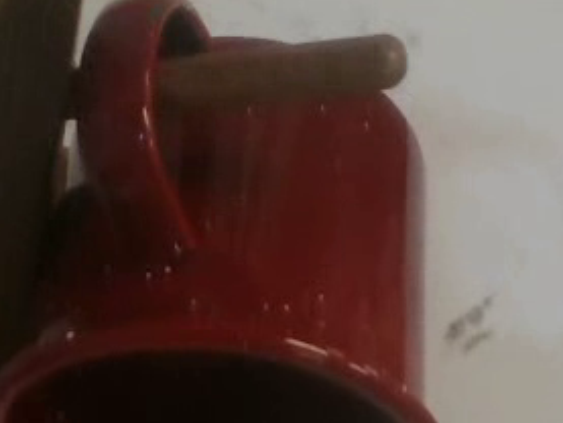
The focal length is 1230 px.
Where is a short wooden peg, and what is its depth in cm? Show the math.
Position in the image: (307, 68)
Edge pixels: (156, 84), (405, 62)
Size in pixels = √((405 - 156)² + (84 - 62)²) = 250 px
True size ≈ 4.5 cm
Distance from the camera = focal length · true size / size in pixels = 1230 · 4.5 / 250 = 22.1 cm
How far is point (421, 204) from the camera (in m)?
0.294
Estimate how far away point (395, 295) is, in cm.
26.0
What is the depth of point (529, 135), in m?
0.435
